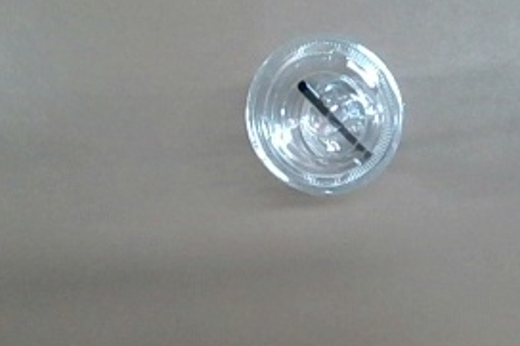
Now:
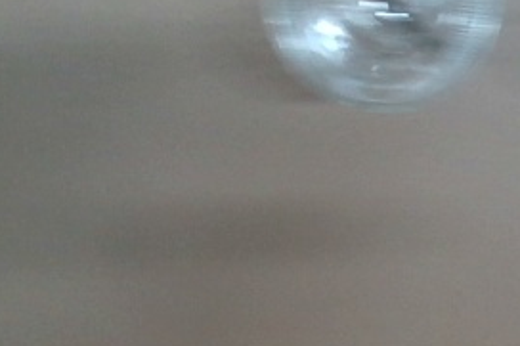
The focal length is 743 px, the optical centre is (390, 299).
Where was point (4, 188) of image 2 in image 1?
[27, 289]
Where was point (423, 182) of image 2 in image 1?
[373, 270]
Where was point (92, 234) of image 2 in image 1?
[99, 325]
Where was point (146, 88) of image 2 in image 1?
[149, 203]
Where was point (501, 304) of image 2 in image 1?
out of view
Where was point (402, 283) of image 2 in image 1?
out of view
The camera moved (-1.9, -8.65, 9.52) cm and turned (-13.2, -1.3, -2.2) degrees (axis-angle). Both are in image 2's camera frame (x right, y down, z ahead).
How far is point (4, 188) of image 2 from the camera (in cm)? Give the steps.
Same point in image 1: (27, 289)
Lens distortion: small
Without the rotation = (27, 289) rotated by (13.2, 1.3, 2.2) degrees = (40, 101)
Parallax in y = 101 - 188 = -87 px
Pixels from centre = 101 - 299 = -198 px
Depth = (focal length * move down - pixels from centre * move ahead) / parallax = (743 * (-8.65) - (-198) * 9.52) / (-87) = (-6426.95 - (-1884.96)) / (-87) = -4541.99 / (-87) = 52.2 cm
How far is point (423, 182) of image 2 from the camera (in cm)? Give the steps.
Same point in image 1: (373, 270)
Lens distortion: small
Without the rotation = (373, 270) rotated by (13.2, 1.3, 2.2) degrees = (394, 94)
Parallax in y = 94 - 182 = -88 px
Pixels from centre = 94 - 299 = -205 px
Depth = (focal length * move down - pixels from centre * move ahead) / parallax = (743 * (-8.65) - (-205) * 9.52) / (-88) = (-6426.95 - (-1951.6)) / (-88) = -4475.35 / (-88) = 50.9 cm
